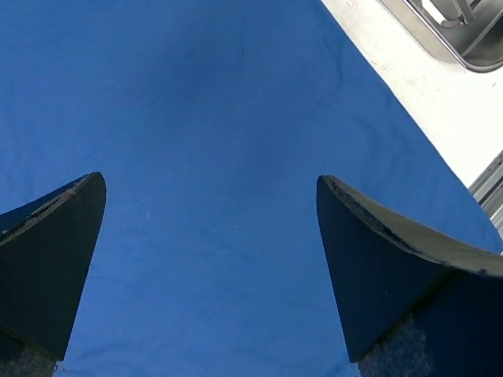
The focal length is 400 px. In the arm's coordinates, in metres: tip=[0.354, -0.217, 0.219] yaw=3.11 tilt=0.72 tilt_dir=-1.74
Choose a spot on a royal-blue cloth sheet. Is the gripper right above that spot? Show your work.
Royal-blue cloth sheet: at (126, 33)
Where the gripper would land: (195, 115)
Offset right in the picture ≈ -0.055 m
Offset up in the picture ≈ 0.068 m
Picture right, in the arm's axes = (cos(yaw), sin(yaw)) = (cos(3.11), sin(3.11)) = (-1.000, 0.032)
Picture up, in the arm's axes = (-sin(yaw), cos(yaw)) = (-0.032, -1.000)
Move = offset right * picture right + offset up * picture up = -0.055 * (-1.000, 0.032) + 0.068 * (-0.032, -1.000) = (0.053, -0.070) m
Target = tip + move = (0.354, -0.217) + (0.053, -0.070) = (0.407, -0.287) m
Length of the move = sqrt(0.053^2 + (-0.070)^2) = 0.088 m
Lined up (within 0.02 m)? 0.088 >= 0.02, so no
